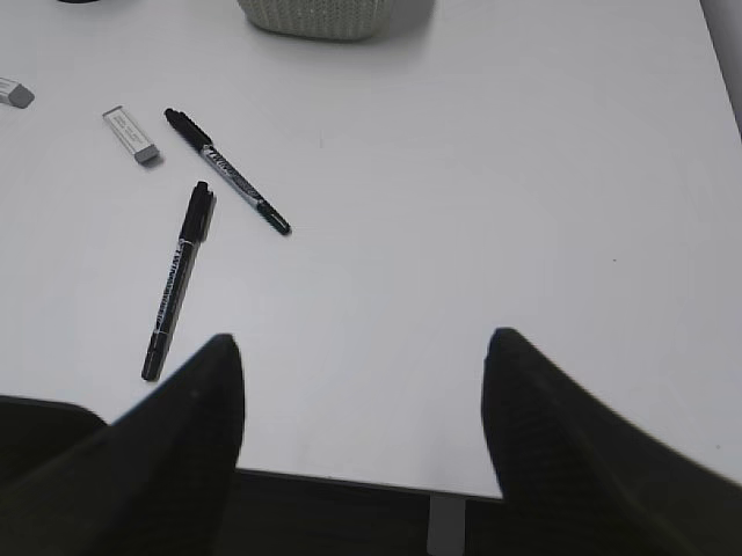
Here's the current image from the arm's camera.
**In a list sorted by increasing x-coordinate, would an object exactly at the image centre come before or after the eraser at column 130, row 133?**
after

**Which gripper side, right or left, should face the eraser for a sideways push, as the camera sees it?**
left

